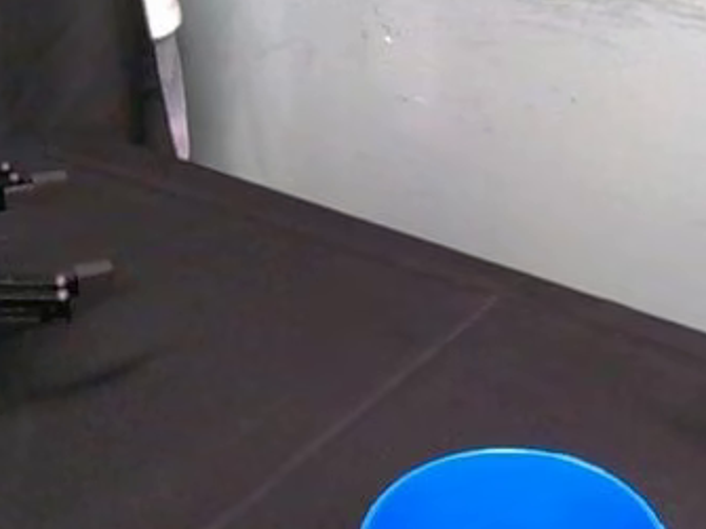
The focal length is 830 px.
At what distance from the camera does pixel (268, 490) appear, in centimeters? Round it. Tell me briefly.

The depth of pixel (268, 490) is 42 cm.

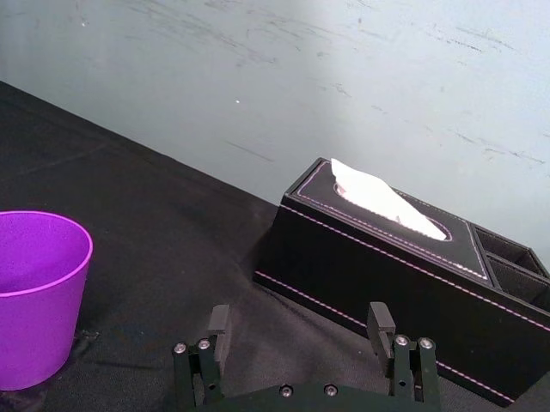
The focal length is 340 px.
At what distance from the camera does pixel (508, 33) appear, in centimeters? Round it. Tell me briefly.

The depth of pixel (508, 33) is 51 cm.

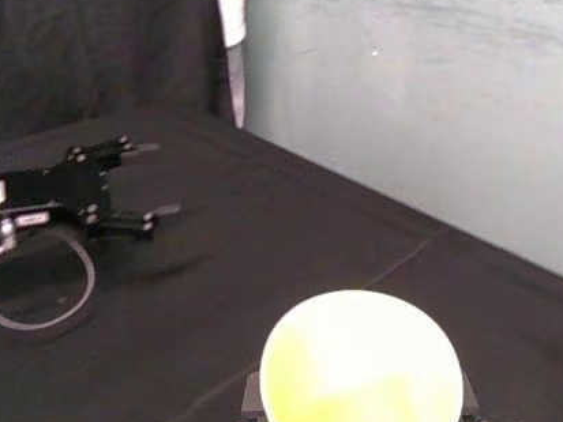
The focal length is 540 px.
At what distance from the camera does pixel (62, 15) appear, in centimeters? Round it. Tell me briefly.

The depth of pixel (62, 15) is 80 cm.

